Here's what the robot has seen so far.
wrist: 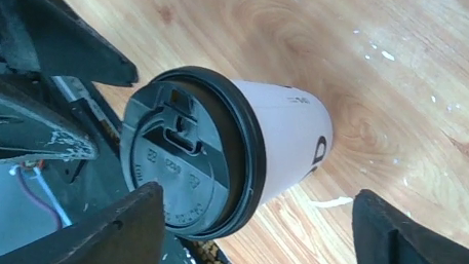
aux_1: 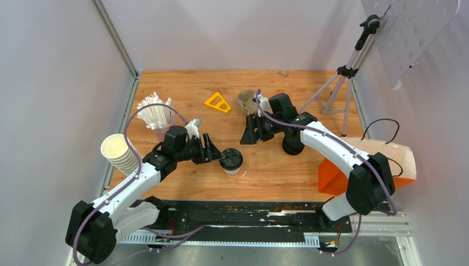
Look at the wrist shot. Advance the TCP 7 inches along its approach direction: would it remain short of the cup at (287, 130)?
No.
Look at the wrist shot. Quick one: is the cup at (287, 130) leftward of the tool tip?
No.
